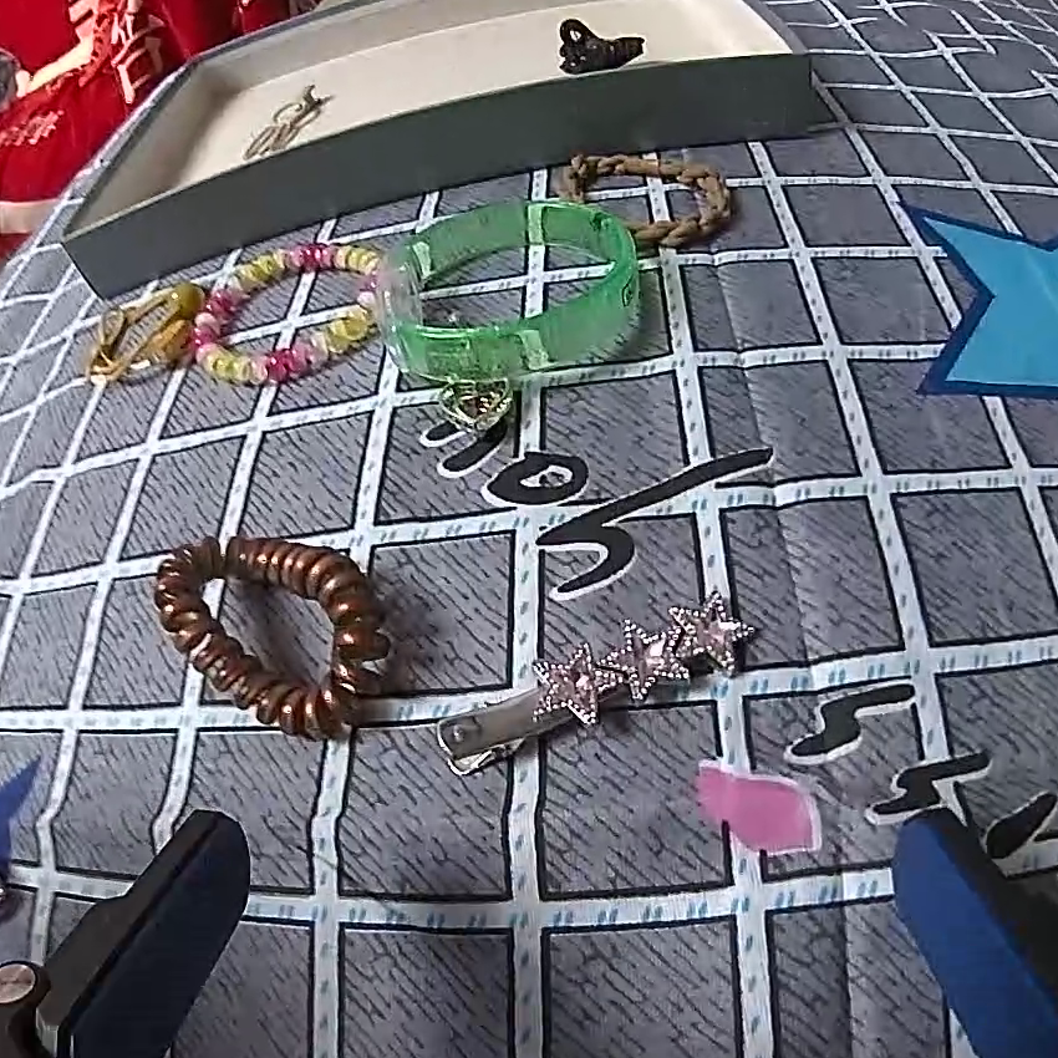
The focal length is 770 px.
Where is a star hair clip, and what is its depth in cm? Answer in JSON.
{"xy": [603, 686], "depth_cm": 14.5}
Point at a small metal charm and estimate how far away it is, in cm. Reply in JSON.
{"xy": [288, 122], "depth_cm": 28.8}
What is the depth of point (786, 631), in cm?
14.7
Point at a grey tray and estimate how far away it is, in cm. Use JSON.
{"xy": [466, 138], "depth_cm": 22.6}
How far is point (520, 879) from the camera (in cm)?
13.1
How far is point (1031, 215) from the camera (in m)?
0.20
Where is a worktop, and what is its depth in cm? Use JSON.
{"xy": [839, 997], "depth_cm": 11.1}
